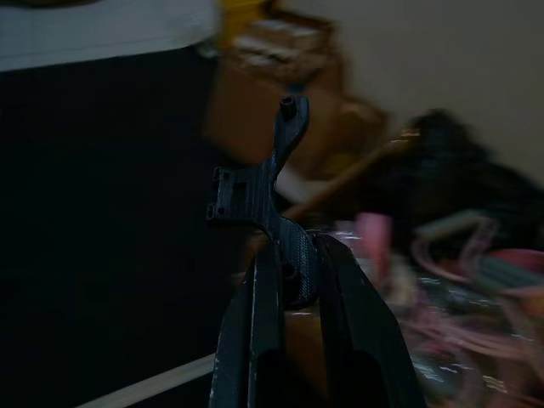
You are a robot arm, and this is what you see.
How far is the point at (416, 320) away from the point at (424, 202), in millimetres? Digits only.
171
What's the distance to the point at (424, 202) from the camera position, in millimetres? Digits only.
518
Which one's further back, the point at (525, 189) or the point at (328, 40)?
point at (328, 40)
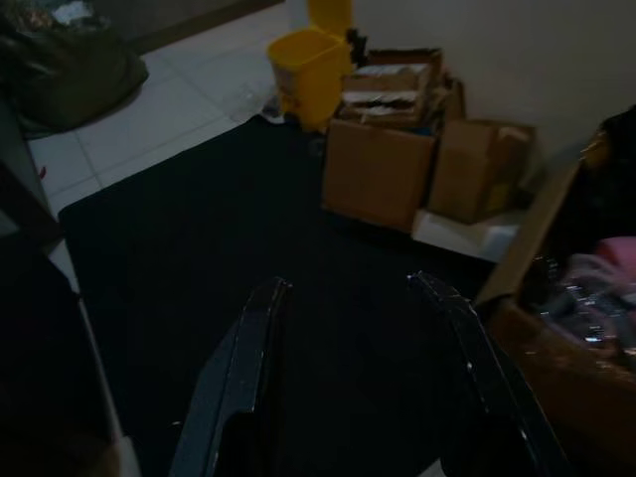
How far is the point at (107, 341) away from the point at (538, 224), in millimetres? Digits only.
925
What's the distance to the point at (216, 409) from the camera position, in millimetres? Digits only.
66
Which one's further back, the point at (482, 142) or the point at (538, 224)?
point at (482, 142)
